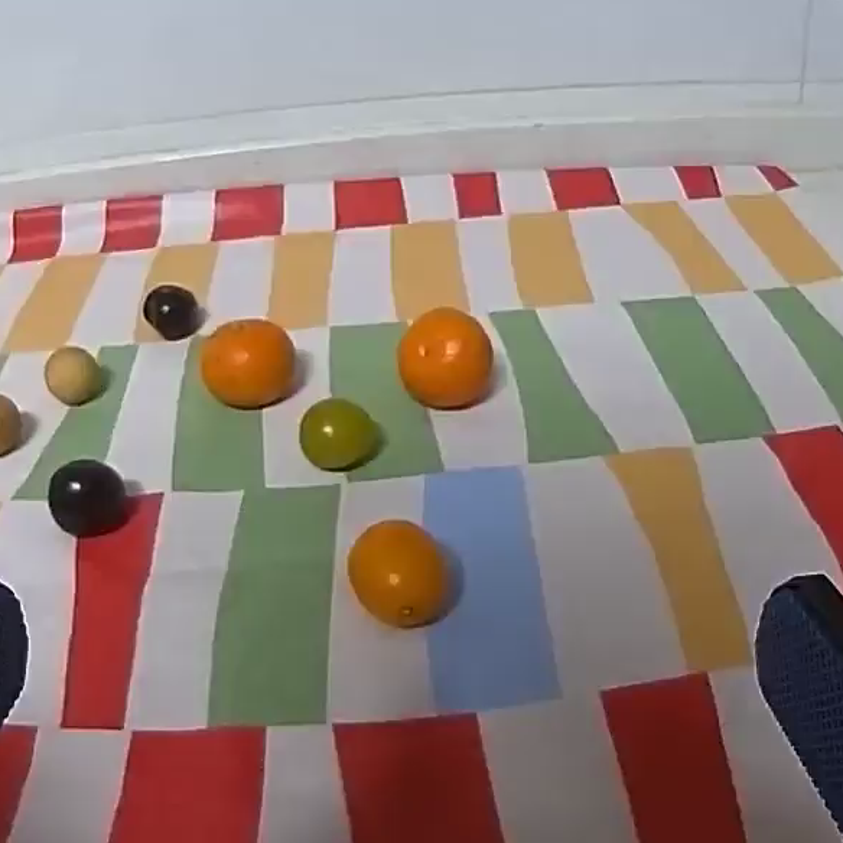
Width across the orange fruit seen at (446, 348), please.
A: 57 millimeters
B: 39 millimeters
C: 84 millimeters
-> B
